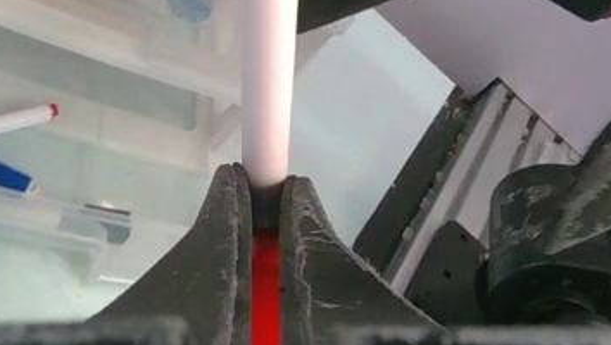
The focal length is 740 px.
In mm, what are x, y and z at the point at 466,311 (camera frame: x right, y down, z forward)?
(95, 81, 448)

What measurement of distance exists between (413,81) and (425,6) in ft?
0.350

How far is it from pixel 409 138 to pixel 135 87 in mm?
221

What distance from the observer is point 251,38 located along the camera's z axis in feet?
0.401

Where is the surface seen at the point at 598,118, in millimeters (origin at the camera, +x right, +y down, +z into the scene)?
(259, -49, 664)

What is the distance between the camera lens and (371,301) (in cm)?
8.7

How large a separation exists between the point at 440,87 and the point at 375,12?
85mm

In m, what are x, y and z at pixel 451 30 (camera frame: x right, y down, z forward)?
(0.134, -0.132, 0.680)

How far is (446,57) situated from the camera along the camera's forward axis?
0.695 m

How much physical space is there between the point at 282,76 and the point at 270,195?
0.072 ft

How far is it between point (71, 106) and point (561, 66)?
0.439 metres

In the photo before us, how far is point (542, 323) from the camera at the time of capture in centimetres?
34.8

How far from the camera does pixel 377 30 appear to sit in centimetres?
62.0

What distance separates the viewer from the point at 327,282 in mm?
92

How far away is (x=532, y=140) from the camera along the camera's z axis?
25.82 inches

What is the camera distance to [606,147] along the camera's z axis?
0.126 metres

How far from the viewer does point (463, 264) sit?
0.493m

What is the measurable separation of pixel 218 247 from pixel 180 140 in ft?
1.101
